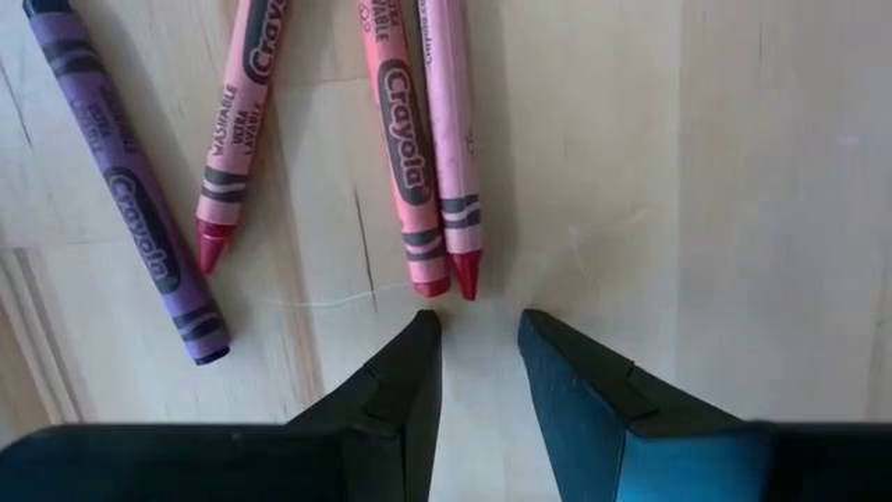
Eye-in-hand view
Suppose the robot picks up the purple crayon at (60, 29), then the pink crayon at (413, 180). Which way does its hand move between the picks, right or left?
=> right
To crop the pink crayon at (413, 180) out of this picture while leaving the red-pink crayon at (212, 222) in, which edge, left or right, should the crop come from?
=> right
With image rows numbered from the top starting at zero, is the row number of the pink crayon at (413, 180) smaller than that of the purple crayon at (60, 29)?
=> no
If a laser pointer's dot moved from the purple crayon at (60, 29) to the red-pink crayon at (212, 222) on a screen displaying this picture, would it travel right or left?
=> right
